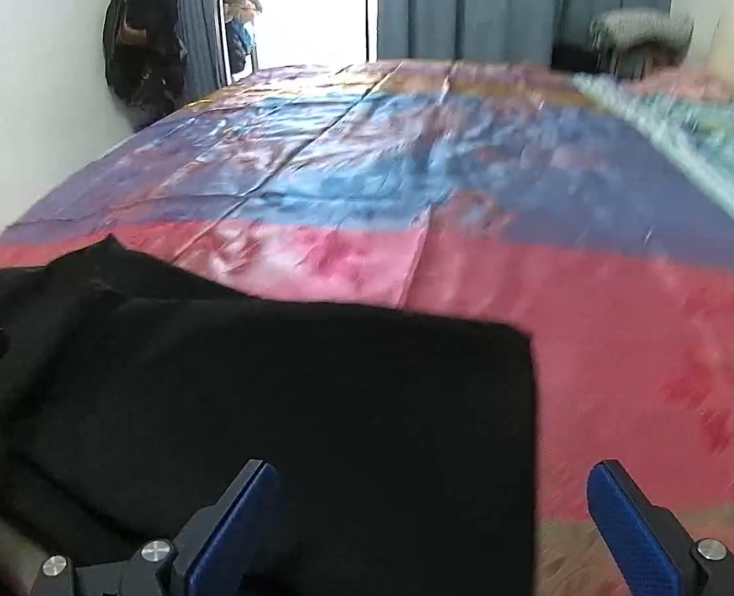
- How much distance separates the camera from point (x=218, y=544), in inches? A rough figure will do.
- 3 inches
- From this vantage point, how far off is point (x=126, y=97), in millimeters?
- 1911 millimeters
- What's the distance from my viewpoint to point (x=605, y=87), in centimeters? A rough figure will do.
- 109 centimeters
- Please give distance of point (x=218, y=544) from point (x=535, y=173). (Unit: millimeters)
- 464 millimeters
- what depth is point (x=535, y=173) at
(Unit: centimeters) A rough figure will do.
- 43 centimeters
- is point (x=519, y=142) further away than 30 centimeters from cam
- yes
